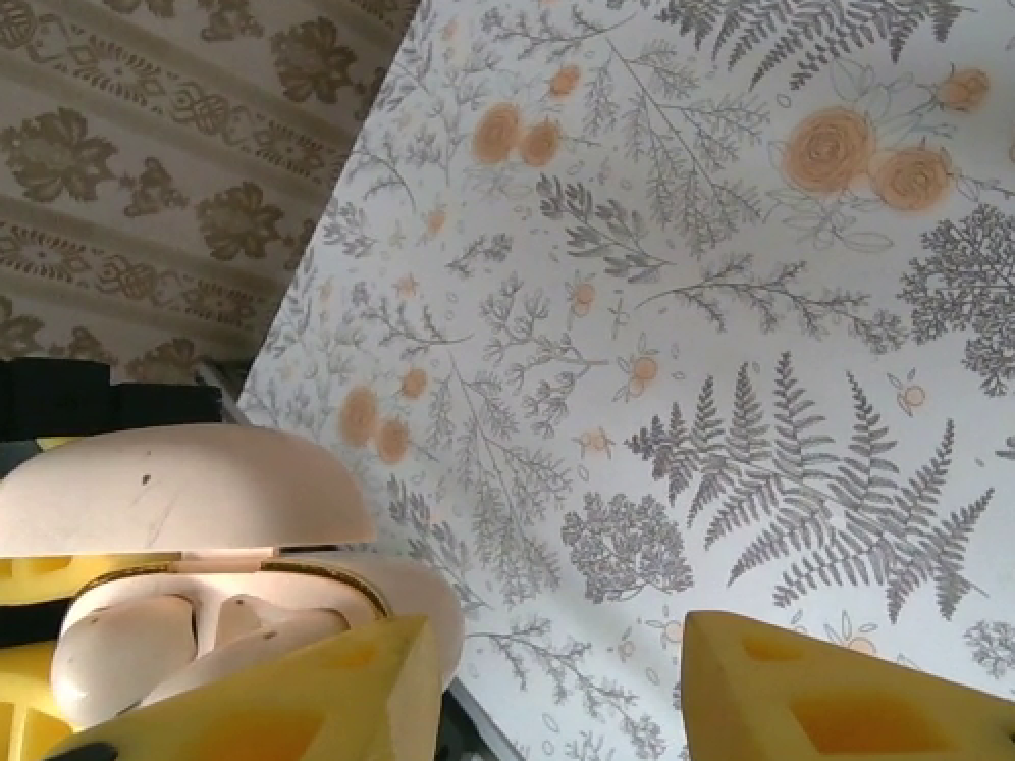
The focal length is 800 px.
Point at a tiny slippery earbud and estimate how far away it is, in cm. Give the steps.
Pixel: (131, 643)
Endpoints: (54, 691), (193, 614)
Span in pixels = sqrt((193 - 54)^2 + (691 - 614)^2) = 159 px
Physical span: about 2.0 cm
Distance = focal length * physical span / span in pixels = 800 * 2.0 / 159 = 10.1 cm
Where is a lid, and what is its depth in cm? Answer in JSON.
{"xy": [178, 488], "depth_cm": 8.4}
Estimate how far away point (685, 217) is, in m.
0.395
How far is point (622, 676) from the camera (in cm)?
36.3
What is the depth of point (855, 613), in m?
0.306
